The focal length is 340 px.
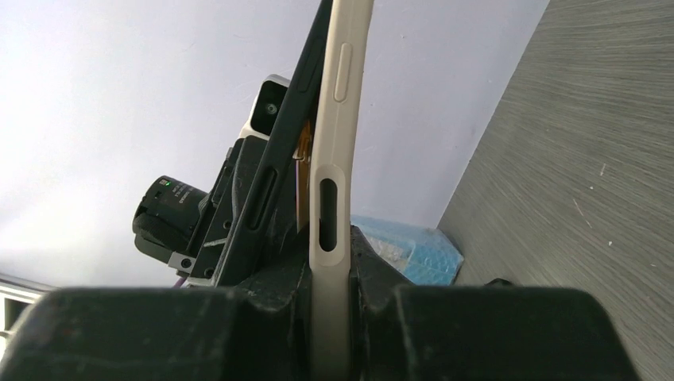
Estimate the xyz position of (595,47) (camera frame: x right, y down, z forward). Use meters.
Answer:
(0.262, -0.148, 0.347)

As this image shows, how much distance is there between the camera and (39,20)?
547 millimetres

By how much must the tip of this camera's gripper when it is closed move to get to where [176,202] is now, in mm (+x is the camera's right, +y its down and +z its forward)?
(-129, -8, 129)

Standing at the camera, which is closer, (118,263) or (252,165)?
(252,165)

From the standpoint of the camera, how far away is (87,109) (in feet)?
1.979

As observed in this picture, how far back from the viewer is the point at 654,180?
0.248 meters

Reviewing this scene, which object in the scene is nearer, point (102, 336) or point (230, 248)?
point (102, 336)

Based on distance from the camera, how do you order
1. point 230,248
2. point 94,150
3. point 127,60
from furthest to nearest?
point 94,150 → point 127,60 → point 230,248

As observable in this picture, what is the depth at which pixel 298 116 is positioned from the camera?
0.424 feet

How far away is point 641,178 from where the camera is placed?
258 mm

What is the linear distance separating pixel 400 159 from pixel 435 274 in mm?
237

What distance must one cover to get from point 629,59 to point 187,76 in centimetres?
58.9

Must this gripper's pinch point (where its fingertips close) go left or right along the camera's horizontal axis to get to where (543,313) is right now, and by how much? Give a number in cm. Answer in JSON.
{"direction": "right", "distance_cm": 2.3}

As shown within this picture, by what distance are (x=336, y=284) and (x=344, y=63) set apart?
0.206 ft

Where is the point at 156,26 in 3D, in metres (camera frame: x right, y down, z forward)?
(-0.294, -0.267, 0.549)

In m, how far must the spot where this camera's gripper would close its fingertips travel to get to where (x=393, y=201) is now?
0.530

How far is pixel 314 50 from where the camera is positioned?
126 mm

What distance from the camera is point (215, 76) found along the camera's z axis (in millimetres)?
580

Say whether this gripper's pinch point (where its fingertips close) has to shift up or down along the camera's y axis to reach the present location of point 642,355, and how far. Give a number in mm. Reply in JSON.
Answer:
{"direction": "down", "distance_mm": 90}

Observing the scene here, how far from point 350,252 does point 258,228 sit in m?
0.054

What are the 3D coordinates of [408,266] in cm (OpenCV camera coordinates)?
(9.8, 10.5, 48.2)

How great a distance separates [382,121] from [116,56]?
46.2cm

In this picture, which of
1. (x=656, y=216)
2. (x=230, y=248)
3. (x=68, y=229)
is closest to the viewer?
(x=230, y=248)

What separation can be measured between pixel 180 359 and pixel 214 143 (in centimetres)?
64.1

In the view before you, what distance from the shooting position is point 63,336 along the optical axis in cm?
3.1

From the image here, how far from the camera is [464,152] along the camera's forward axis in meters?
0.628

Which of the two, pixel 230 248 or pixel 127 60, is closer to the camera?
pixel 230 248
